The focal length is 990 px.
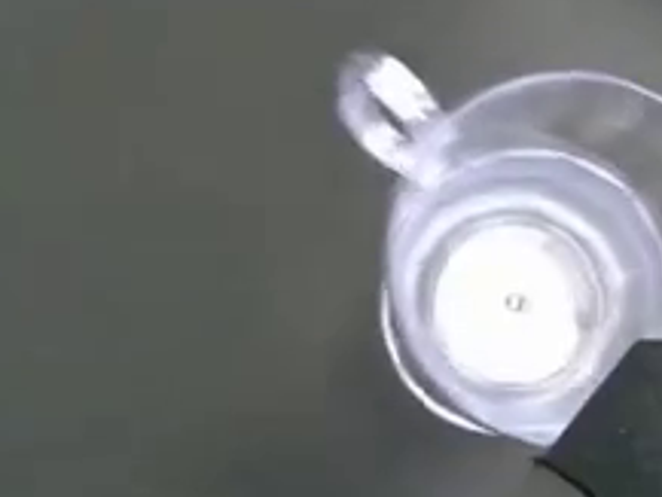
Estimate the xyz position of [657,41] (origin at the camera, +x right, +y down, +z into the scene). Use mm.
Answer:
(98, -63, 285)

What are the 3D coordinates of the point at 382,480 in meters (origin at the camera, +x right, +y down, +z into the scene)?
(0.015, 0.060, 0.261)

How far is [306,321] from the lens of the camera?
26.8 centimetres

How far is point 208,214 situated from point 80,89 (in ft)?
0.152

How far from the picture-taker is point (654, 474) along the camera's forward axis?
68 mm

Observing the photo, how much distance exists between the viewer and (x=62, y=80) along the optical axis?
0.908ft

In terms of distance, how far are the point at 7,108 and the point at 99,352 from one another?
0.067 m

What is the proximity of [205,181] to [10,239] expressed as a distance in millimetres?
48

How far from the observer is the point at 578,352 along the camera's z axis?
0.876 feet

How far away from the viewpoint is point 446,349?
26.6 cm

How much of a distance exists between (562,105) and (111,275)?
0.130m

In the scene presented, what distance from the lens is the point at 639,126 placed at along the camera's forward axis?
0.916ft

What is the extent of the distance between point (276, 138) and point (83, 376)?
0.251ft

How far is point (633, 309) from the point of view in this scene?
269mm

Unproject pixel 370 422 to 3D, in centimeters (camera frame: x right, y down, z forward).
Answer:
(1.2, 4.5, 26.4)

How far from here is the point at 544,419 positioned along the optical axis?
26.3 cm

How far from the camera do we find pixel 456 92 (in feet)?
0.917

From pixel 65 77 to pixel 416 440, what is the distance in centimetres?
13.1
